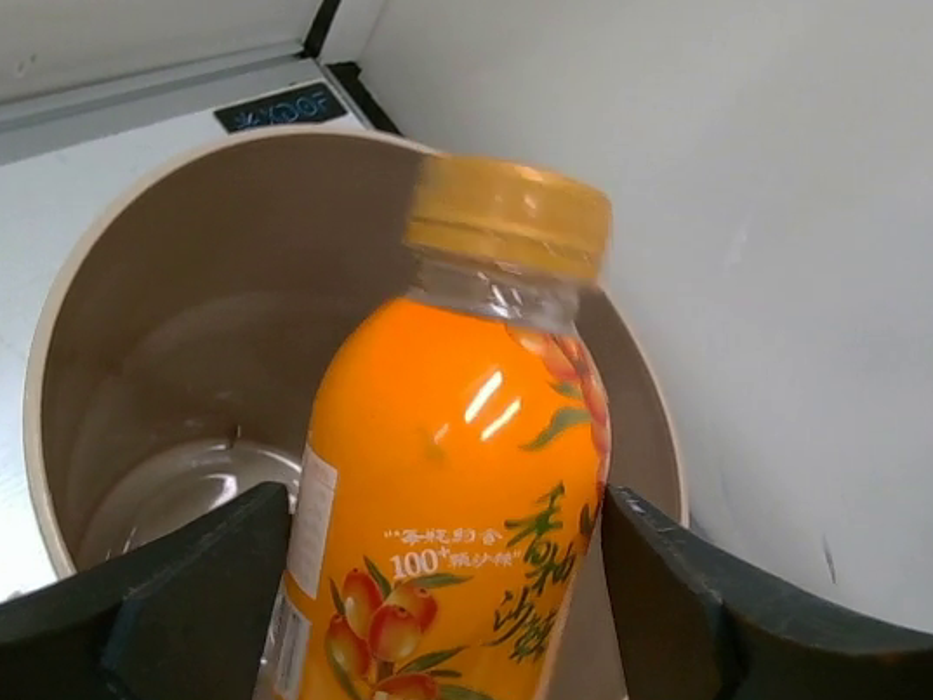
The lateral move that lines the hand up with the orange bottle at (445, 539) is 0.2 centimeters to the right.
